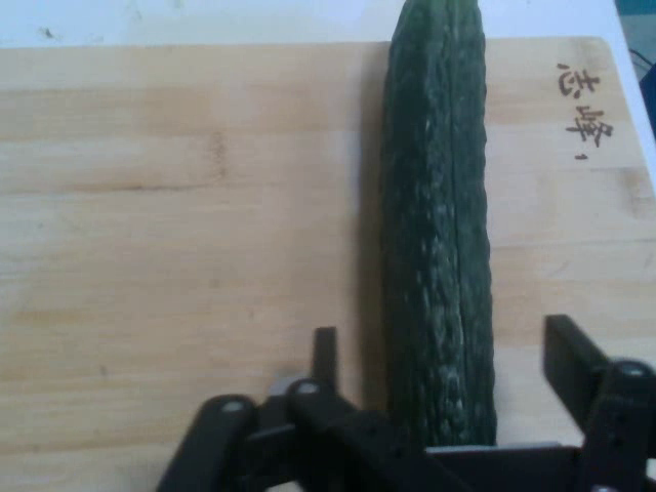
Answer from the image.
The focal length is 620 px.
camera range to the cucumber at x=439, y=226 - 213mm.
wooden cutting board (x, y) - x=173, y=236
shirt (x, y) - Not in this picture.
